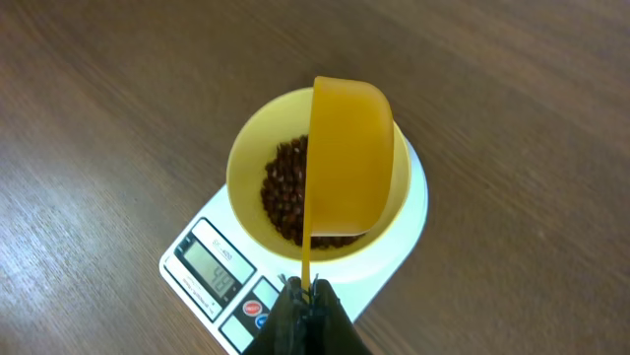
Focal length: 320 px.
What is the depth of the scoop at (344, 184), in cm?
10.9
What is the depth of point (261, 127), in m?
0.233
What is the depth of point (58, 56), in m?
0.389
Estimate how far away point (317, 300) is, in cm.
7.8
